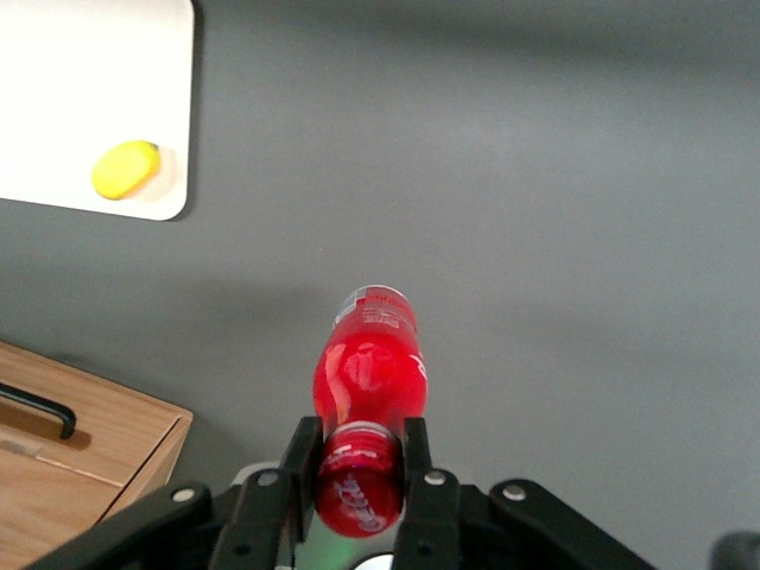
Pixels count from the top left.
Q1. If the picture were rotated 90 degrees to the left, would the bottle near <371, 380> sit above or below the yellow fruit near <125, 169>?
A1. above

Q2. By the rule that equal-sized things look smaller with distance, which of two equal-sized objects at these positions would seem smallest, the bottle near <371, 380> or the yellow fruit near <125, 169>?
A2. the yellow fruit

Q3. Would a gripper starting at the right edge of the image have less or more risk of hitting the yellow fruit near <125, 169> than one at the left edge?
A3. less

